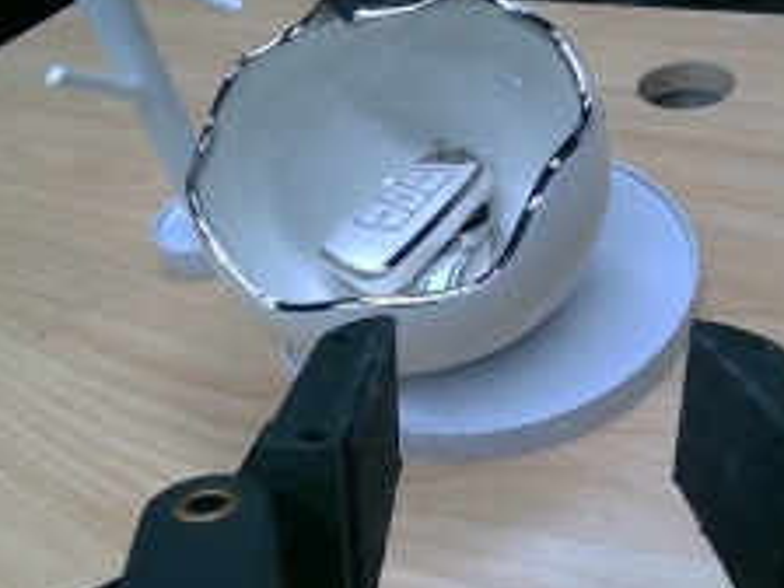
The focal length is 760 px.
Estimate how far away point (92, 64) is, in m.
0.553
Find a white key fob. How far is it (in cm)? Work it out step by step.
Position in the image: (390, 239)
Edge pixels: (346, 283), (470, 159)
Span in pixels = √((470 − 346)² + (283 − 159)²) = 175 px
Real span ≈ 6.7 cm
Distance from the camera = focal length × real span ÷ span in pixels = 760 × 6.7 ÷ 175 = 29.1 cm
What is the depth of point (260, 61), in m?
0.260
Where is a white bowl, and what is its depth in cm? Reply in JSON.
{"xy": [414, 64], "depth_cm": 28.5}
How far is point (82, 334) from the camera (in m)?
0.342
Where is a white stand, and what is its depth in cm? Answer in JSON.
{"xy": [162, 113], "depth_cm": 31.6}
